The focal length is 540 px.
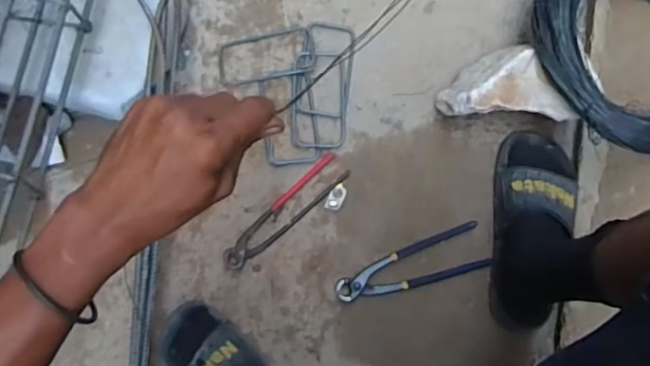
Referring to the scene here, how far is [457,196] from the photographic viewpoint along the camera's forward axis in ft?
2.510

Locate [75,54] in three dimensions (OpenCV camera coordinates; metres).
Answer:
(-0.327, -0.168, 0.708)

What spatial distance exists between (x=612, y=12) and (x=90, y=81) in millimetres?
750

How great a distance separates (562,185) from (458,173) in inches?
5.38

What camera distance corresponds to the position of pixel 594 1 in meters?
0.805

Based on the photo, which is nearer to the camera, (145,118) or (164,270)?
(145,118)

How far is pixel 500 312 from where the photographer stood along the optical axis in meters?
0.718

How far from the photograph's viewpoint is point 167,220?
0.331 m

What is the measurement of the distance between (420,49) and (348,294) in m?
0.370

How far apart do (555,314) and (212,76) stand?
0.595m

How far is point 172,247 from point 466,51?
20.09 inches

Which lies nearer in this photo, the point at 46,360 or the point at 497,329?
the point at 46,360

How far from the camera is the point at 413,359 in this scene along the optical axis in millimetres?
724

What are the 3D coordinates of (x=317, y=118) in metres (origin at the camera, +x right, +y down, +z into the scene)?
(-0.010, -0.094, 0.794)

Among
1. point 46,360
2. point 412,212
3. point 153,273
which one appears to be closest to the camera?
point 46,360

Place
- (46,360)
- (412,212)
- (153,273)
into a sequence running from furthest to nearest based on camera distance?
(412,212) → (153,273) → (46,360)

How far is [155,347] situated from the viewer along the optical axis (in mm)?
720

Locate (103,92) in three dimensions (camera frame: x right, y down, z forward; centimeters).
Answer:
(-29.7, -12.1, 72.7)

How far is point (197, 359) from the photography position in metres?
0.684

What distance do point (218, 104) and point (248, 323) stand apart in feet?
1.538

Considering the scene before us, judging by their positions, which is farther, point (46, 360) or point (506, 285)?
point (506, 285)

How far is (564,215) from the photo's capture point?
703 mm

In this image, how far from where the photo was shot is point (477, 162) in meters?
0.770
